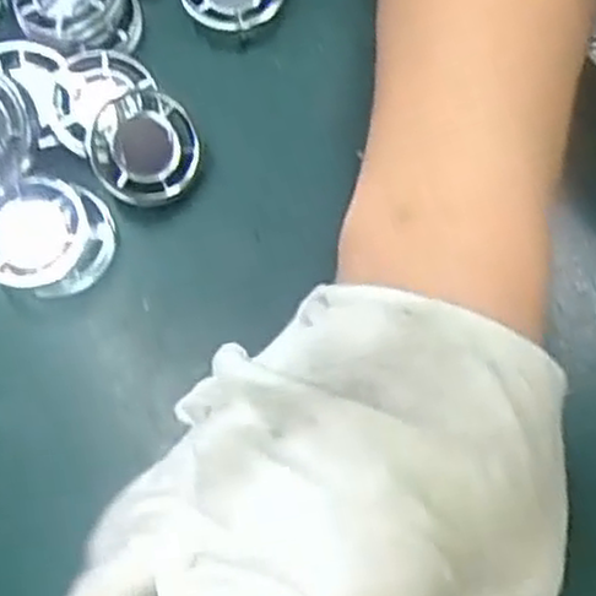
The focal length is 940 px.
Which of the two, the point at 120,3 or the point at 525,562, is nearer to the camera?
the point at 525,562

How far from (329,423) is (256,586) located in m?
0.038

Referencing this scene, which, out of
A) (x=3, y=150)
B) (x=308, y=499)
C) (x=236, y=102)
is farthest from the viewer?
(x=236, y=102)

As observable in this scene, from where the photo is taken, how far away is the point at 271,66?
1.120ft

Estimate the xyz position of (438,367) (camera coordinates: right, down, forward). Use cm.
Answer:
(3.2, 1.6, 21.4)

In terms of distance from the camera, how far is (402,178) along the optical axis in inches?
10.03

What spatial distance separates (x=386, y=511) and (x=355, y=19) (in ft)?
0.708

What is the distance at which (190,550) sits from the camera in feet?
0.635

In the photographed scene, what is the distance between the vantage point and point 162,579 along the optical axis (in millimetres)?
191

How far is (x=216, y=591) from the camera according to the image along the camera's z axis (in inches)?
7.28

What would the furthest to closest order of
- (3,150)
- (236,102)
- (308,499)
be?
(236,102) → (3,150) → (308,499)

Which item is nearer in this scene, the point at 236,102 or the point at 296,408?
the point at 296,408

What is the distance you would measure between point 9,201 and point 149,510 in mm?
140

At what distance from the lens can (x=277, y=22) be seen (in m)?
0.343

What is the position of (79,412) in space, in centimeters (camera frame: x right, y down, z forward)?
(-7.6, 4.0, 32.2)

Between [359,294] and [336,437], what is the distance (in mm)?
45

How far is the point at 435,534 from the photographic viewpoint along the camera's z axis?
19.0 centimetres

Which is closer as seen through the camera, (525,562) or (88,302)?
(525,562)

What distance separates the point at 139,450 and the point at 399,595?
16.2cm

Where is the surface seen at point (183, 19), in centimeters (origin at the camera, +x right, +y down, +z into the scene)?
(-4.3, -10.3, 34.9)

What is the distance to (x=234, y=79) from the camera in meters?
0.337

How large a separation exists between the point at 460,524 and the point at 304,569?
3.5cm

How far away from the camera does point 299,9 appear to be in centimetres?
34.6
